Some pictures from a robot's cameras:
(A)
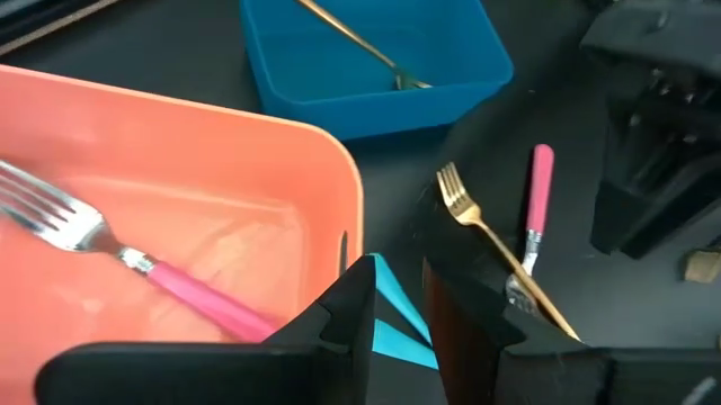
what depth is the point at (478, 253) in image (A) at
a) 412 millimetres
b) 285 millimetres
b
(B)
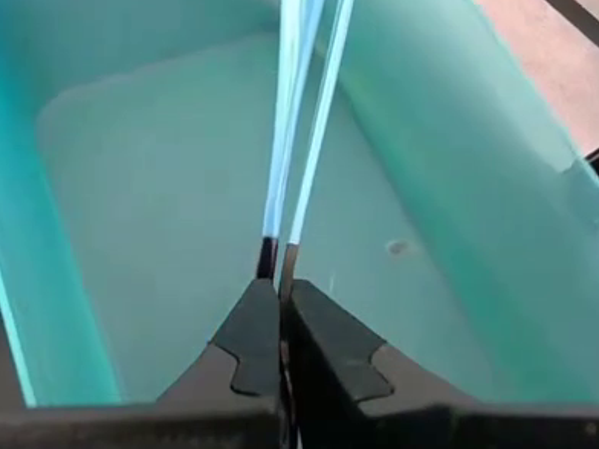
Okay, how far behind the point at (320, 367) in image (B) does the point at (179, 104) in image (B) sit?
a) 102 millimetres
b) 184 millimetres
a
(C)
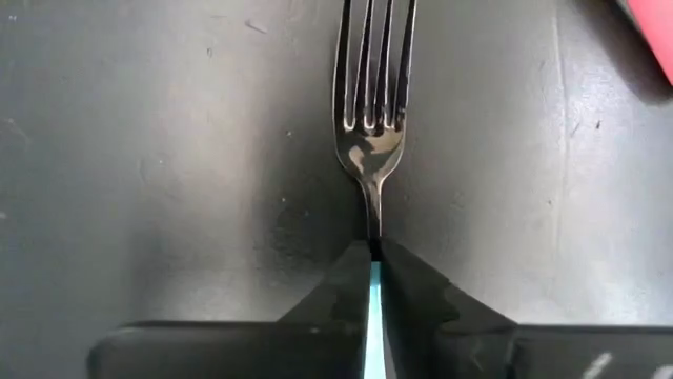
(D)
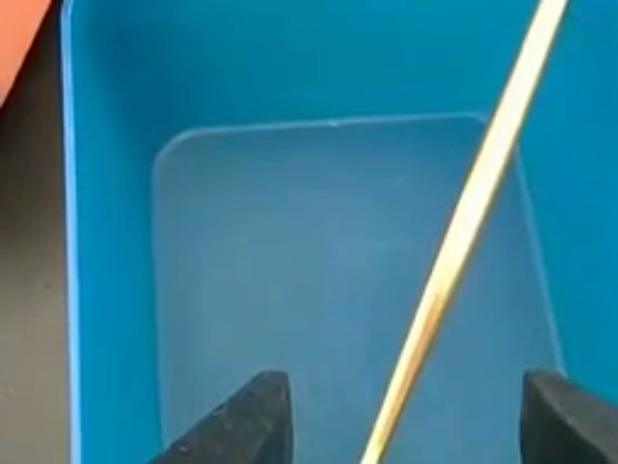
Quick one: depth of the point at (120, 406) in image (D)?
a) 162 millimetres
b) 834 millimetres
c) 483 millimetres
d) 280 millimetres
a
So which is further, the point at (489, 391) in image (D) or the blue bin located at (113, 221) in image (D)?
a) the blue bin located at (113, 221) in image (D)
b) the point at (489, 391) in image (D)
b
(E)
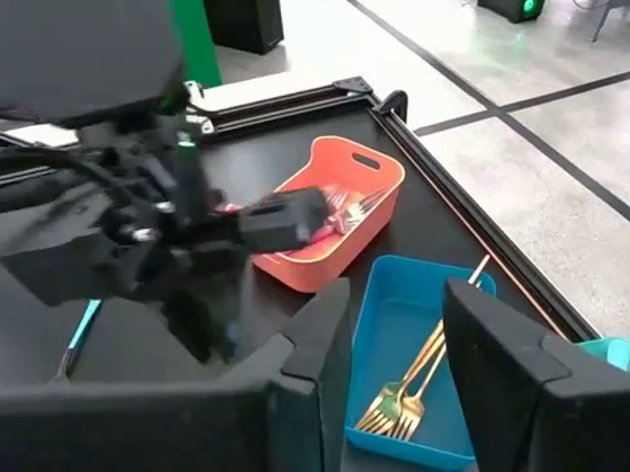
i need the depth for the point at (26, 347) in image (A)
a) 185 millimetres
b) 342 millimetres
a
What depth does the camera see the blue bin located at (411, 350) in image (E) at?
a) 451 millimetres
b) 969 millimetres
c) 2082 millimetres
a
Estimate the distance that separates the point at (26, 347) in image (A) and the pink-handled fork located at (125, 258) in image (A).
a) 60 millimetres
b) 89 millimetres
a
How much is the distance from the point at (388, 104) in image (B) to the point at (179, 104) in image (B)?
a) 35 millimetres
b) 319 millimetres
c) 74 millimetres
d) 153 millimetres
c
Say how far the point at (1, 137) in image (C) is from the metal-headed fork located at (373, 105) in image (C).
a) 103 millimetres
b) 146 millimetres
a
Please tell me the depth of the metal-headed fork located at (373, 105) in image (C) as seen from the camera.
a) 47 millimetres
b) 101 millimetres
b
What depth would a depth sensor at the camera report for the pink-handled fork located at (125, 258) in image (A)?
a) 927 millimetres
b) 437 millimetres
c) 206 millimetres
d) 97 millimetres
c
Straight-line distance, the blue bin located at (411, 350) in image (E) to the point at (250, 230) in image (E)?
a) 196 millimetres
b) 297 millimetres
b
